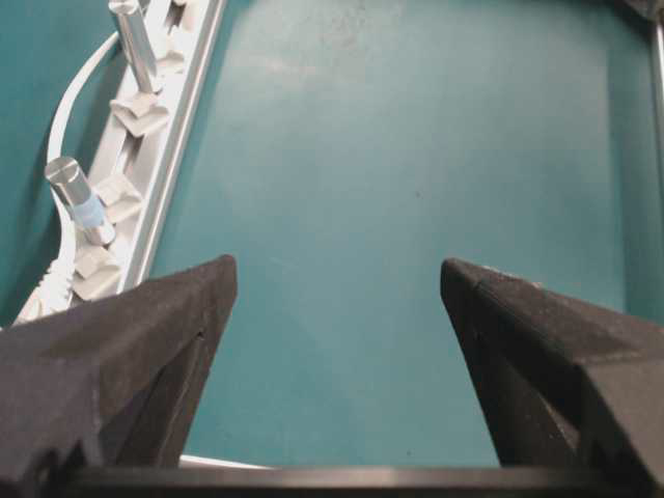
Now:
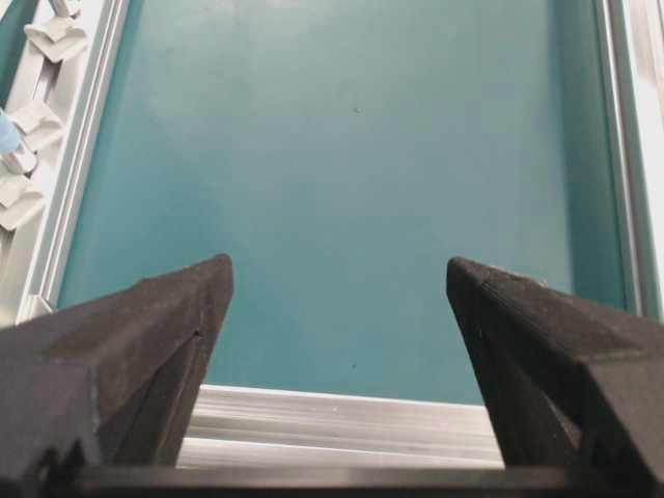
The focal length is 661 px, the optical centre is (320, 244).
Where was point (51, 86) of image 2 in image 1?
[130, 160]
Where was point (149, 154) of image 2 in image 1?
[218, 228]
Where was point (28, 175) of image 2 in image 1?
[106, 247]
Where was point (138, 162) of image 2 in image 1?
[206, 235]
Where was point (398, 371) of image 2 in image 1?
[454, 464]
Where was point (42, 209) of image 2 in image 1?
[117, 280]
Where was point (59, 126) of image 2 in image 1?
[139, 200]
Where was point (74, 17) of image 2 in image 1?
[157, 93]
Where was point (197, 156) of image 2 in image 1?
[264, 232]
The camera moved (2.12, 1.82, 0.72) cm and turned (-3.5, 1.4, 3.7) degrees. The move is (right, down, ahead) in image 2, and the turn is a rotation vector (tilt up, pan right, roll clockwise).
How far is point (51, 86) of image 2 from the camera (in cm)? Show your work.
In image 1: (130, 160)
Lens distortion: small
Without the rotation = (130, 160) rotated by (3.5, -1.4, -3.7) degrees = (104, 131)
Disparity in x = 104 − 51 = 53 px
Pixels from centre = 104 − 320 = -216 px
Depth = (focal length × move right − pixels from centre × move ahead) ÷ disparity = (661 × 2.12 − (-216) × 0.72) ÷ 53 = (1401.32 − (-155.52)) ÷ 53 = 1556.84 ÷ 53 = 29.4 cm
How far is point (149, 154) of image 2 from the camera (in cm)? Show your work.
In image 1: (218, 228)
Lens distortion: small
Without the rotation = (218, 228) rotated by (3.5, -1.4, -3.7) degrees = (199, 195)
Disparity in x = 199 − 149 = 50 px
Pixels from centre = 199 − 320 = -121 px
Depth = (focal length × move right − pixels from centre × move ahead) ÷ disparity = (661 × 2.12 − (-121) × 0.72) ÷ 50 = (1401.32 − (-87.12)) ÷ 50 = 1488.44 ÷ 50 = 29.8 cm
